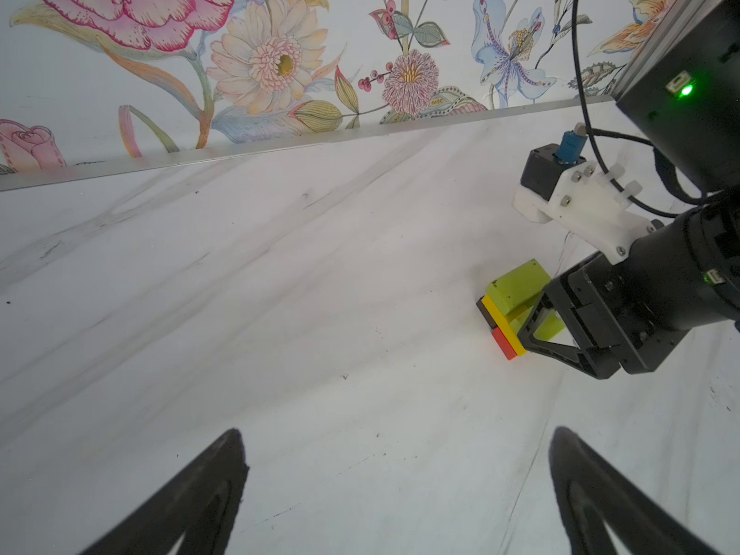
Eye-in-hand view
the yellow block @ column 502, row 324 L-R distance from jaws ... Right by 102 millimeters.
forward TCP travel left to the yellow block @ column 502, row 324 ... 180 millimeters.
